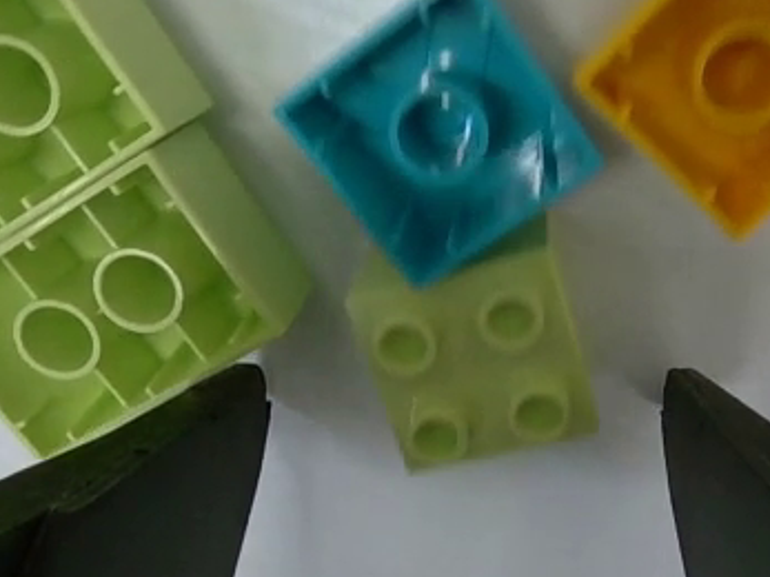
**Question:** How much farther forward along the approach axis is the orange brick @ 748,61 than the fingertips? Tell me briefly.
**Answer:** The orange brick @ 748,61: 1.3 centimeters.

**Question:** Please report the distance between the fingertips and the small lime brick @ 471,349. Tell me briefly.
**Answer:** It measures 2.2 centimeters.

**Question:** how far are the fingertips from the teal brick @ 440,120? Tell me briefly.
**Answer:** Looks like 5.1 centimeters.

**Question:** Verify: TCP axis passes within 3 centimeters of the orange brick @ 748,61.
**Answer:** No.

